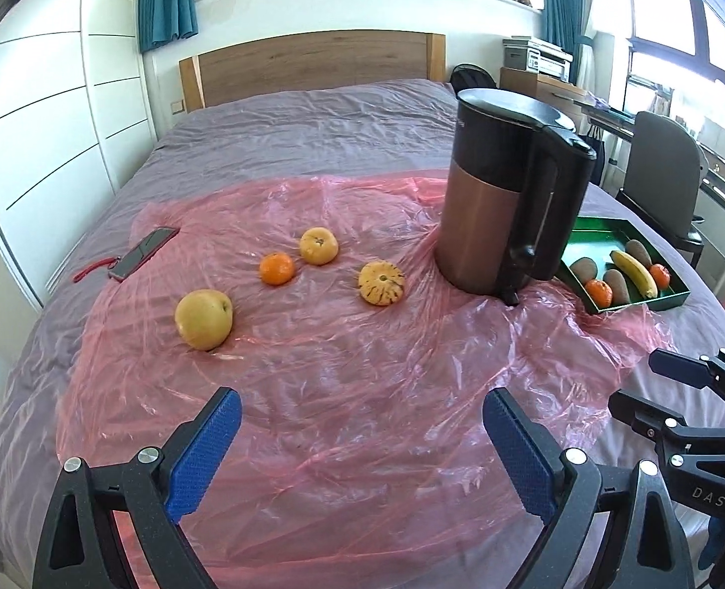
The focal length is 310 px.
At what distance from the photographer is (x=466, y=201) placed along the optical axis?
1.005 feet

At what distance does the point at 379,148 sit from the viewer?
2.506 feet

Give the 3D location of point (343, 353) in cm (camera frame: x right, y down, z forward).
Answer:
(-1.8, 5.6, 29.1)

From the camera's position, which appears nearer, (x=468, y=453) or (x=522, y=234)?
(x=468, y=453)

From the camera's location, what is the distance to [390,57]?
1.351 metres

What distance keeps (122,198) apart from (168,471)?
3.107ft

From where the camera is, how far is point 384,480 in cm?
19.4

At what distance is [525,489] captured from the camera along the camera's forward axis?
67 mm

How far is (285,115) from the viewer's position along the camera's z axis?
1.123m

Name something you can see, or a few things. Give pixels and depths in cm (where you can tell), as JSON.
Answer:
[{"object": "pink sheet", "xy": [337, 416], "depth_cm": 24.2}, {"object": "green tray", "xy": [656, 302]}, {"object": "kettle", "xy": [507, 192], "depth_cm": 26.5}]

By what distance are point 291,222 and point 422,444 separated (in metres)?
0.366

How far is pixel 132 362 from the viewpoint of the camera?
280 millimetres

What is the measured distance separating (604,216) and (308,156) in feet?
2.369

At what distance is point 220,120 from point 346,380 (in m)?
1.357

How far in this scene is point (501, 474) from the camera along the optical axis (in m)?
0.190

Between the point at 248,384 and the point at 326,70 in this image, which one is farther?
the point at 326,70

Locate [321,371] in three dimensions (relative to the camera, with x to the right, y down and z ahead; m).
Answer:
(-0.038, 0.072, 0.275)

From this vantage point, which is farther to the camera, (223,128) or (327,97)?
(327,97)
